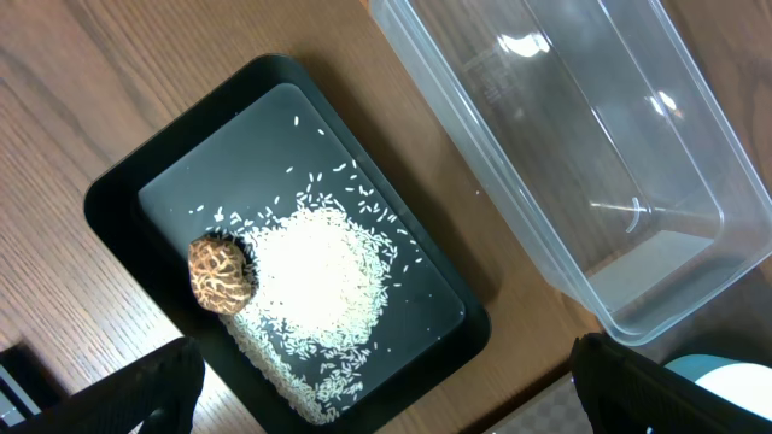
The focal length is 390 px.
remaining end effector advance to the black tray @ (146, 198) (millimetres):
216
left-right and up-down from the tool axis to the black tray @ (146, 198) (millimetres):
195 to the left / 51 down
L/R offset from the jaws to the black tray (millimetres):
195 to the left
